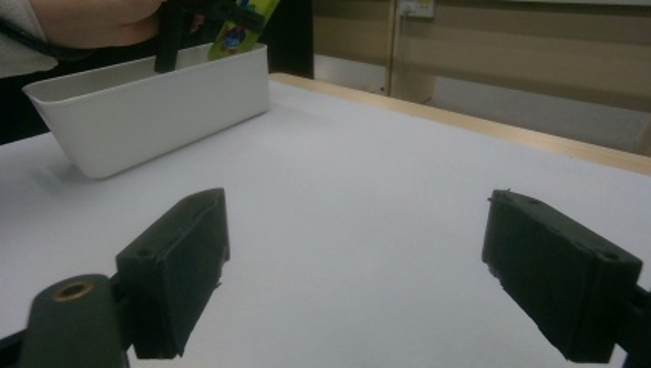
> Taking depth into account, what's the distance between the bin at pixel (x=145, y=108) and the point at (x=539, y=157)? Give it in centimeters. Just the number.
45.2
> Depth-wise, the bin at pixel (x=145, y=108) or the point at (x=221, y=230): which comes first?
point at (x=221, y=230)
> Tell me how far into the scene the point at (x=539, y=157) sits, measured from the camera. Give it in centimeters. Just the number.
38.3
